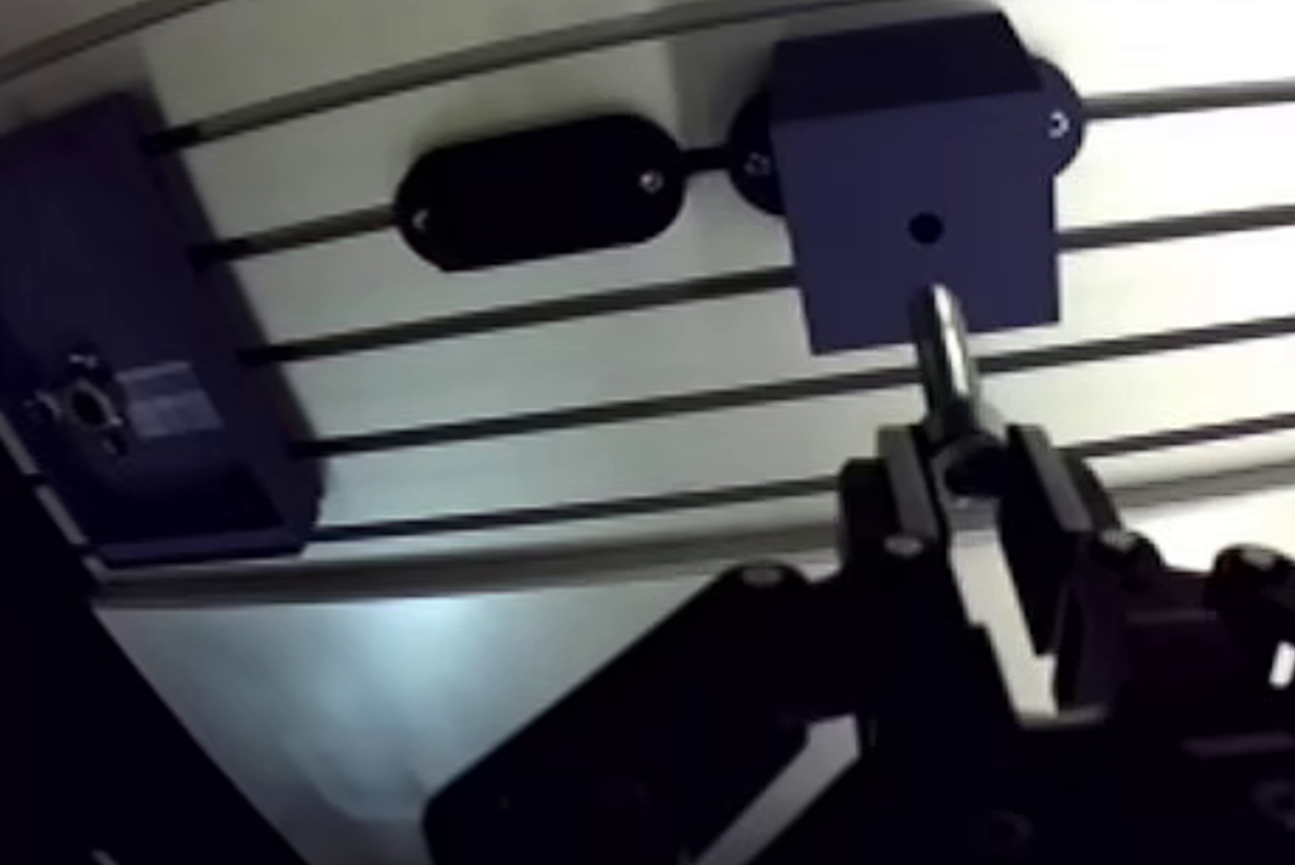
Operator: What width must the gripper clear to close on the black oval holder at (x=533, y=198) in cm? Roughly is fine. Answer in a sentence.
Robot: I'd estimate 4 cm.
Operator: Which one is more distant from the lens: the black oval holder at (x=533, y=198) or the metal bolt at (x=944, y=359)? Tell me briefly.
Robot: Farther: the black oval holder
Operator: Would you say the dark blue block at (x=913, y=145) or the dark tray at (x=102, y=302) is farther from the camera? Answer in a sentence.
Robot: The dark tray is farther.
